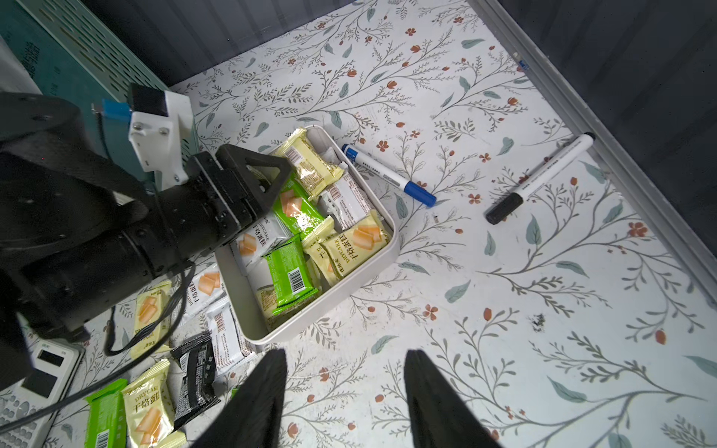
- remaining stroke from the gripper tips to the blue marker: 228 mm
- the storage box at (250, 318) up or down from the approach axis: Down
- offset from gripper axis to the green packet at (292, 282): Left 63 mm, then down 94 mm
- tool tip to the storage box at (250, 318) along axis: 138 mm
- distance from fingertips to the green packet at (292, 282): 192 mm
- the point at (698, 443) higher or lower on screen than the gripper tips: Lower
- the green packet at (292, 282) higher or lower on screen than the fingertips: Higher
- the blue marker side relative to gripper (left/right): Right
